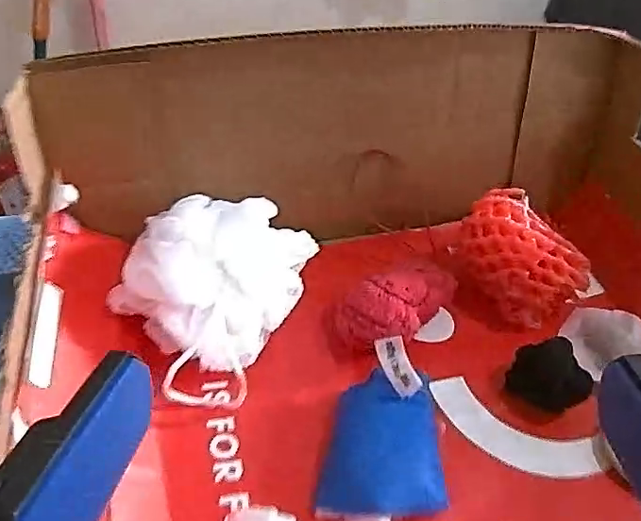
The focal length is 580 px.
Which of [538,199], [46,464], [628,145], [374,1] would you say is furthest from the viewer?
[374,1]

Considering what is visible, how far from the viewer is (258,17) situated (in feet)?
3.871

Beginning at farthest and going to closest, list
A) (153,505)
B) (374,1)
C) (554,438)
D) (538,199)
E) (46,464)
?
(374,1) → (538,199) → (554,438) → (153,505) → (46,464)

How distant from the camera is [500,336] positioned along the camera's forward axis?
0.309 metres

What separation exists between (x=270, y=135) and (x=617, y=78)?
222 millimetres

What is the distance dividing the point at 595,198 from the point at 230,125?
0.249 metres

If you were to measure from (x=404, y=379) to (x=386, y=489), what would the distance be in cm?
5.4

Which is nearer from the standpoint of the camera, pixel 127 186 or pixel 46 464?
pixel 46 464

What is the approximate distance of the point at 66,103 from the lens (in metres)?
0.270

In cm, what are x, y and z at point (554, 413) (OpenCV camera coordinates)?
(11.5, 7.9, 26.8)

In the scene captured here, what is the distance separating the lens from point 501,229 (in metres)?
0.300

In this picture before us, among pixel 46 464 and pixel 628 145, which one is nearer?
pixel 46 464

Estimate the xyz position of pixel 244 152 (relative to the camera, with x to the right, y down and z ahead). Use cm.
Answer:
(-4.1, -5.8, 31.2)

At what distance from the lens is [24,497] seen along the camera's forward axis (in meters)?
0.070

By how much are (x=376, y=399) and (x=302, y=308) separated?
0.268 ft

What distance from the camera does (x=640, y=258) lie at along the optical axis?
32.8 centimetres

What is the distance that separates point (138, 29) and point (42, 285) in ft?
3.479

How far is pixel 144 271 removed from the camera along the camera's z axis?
10.51 inches

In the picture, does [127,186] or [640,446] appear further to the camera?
[127,186]

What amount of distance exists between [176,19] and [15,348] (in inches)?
43.42

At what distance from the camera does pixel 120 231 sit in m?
0.327

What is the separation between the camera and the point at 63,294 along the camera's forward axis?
27.7 centimetres

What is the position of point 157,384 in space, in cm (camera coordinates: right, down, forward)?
(-8.1, 6.2, 27.6)
